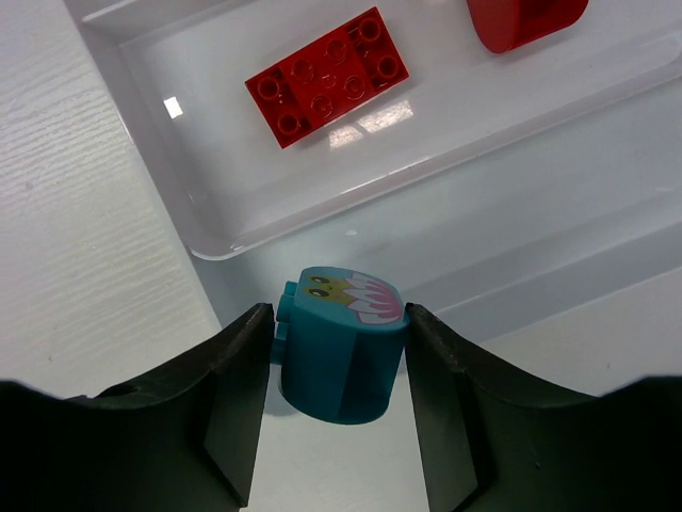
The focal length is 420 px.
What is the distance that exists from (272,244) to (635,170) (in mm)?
194

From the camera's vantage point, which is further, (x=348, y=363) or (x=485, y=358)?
(x=348, y=363)

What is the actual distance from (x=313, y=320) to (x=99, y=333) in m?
0.153

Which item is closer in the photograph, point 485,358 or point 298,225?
point 485,358

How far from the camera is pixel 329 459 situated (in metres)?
0.249

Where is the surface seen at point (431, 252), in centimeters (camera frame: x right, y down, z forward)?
(4.9, -0.1, 22.0)

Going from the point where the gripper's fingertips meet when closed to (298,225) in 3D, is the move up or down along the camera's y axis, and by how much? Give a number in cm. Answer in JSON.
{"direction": "up", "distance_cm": 3.3}

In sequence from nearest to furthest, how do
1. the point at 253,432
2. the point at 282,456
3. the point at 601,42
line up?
1. the point at 253,432
2. the point at 601,42
3. the point at 282,456

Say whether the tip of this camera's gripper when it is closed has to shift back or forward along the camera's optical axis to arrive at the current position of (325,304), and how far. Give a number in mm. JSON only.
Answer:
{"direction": "back", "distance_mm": 19}

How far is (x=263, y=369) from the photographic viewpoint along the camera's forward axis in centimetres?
13.1

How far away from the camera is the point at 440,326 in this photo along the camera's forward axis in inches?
4.56

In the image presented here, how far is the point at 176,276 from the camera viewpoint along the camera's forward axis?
21.4 centimetres

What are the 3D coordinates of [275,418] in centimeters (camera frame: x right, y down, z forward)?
(-3.5, 9.4, 23.9)

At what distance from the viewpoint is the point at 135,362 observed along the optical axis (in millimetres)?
223

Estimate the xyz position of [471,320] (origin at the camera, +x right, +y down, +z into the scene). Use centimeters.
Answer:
(7.5, 3.7, 23.3)

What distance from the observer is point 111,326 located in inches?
8.54

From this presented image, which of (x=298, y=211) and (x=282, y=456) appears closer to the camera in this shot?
(x=298, y=211)

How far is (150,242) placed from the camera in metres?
0.208

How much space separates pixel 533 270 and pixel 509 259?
0.015 metres

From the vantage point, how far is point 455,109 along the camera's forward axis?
202 mm

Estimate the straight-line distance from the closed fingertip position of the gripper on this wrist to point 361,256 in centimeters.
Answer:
7.2

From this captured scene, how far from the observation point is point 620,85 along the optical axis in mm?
206

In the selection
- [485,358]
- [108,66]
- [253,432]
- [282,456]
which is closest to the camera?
[485,358]

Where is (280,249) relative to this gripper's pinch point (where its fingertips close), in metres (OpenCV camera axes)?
(-0.029, -0.023, 0.064)

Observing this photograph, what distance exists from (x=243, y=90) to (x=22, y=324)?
163 millimetres

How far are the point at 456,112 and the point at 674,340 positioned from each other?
0.196 m

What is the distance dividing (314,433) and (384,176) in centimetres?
15.2
